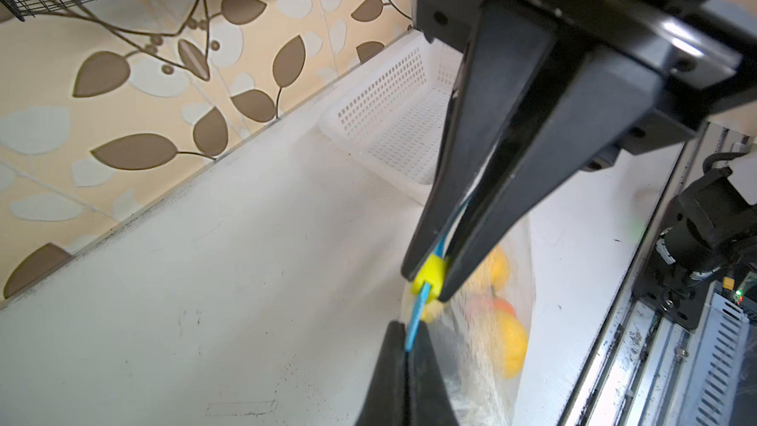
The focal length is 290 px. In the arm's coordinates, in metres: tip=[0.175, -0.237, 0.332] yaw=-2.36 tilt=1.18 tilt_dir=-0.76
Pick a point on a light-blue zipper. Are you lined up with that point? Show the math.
Light-blue zipper: pixel (415, 319)
Going straight down, the gripper lands at: (422, 411)
Offset right in the picture ≈ 0.004 m
Offset up in the picture ≈ 0.002 m
Picture right, in the arm's axes = (cos(yaw), sin(yaw)) = (cos(-2.36), sin(-2.36)) = (-0.710, -0.704)
Picture up, in the arm's axes = (-sin(yaw), cos(yaw)) = (0.704, -0.710)
Move = offset right · picture right + offset up · picture up = 0.004 · (-0.710, -0.704) + 0.002 · (0.704, -0.710) = (-0.001, -0.004) m
Goal = tip + move = (0.175, -0.237) + (-0.001, -0.004) = (0.174, -0.241) m
Distance to move = √((-0.001)² + (-0.004)²) = 0.004 m
Lined up (within 0.02 m)? 0.004 < 0.02, so yes
